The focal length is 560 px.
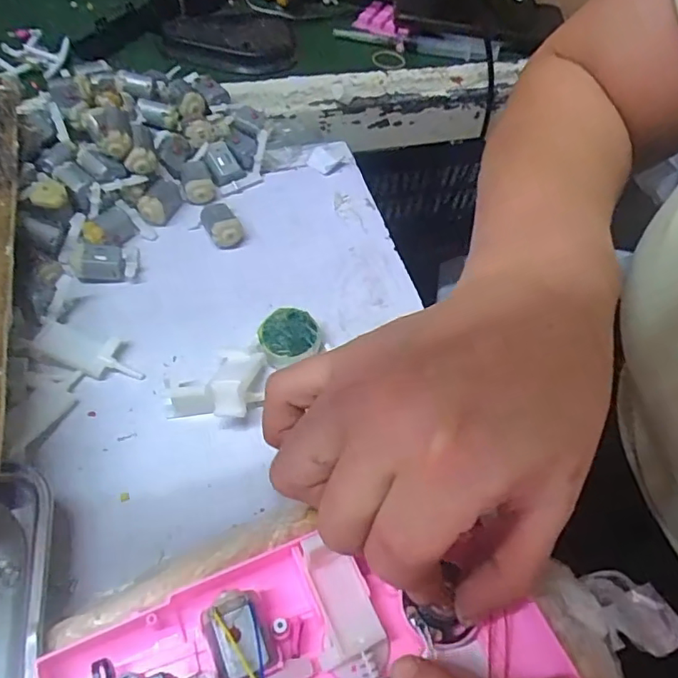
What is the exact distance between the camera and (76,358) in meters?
0.288

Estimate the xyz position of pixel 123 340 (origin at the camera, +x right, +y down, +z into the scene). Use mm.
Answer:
(-118, 1, 305)

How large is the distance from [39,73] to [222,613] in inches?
17.21

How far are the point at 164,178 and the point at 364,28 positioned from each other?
0.955 feet

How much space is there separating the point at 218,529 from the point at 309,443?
0.320ft

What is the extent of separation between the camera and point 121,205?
0.348 m

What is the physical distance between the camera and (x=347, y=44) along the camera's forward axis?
51.4cm

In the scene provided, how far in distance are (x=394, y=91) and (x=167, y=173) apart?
20.4 cm

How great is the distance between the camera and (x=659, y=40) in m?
0.269

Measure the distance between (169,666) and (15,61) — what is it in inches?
17.93

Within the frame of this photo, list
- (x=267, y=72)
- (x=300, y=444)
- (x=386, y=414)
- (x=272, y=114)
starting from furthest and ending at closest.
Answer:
(x=267, y=72), (x=272, y=114), (x=300, y=444), (x=386, y=414)

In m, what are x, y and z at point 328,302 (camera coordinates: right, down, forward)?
(-0.006, -0.022, 0.335)

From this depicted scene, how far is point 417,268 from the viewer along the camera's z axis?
44.86 inches

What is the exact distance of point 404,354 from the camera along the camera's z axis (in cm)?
17.8

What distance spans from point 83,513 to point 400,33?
19.23 inches

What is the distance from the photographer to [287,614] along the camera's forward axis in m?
0.204

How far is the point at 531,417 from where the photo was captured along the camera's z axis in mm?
157

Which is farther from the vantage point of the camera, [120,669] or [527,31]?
[527,31]

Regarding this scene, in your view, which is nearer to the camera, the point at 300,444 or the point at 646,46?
the point at 300,444

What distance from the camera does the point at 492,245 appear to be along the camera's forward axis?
0.218 meters

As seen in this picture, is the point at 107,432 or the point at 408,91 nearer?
the point at 107,432

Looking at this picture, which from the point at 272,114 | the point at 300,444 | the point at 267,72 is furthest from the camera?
the point at 267,72

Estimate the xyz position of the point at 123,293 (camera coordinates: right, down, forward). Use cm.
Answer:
(-12.6, -2.7, 32.6)
